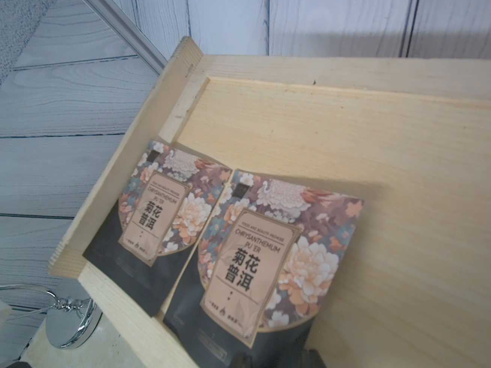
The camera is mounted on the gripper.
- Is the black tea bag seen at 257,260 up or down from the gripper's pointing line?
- up
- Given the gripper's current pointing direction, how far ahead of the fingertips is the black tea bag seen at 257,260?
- approximately 28 mm
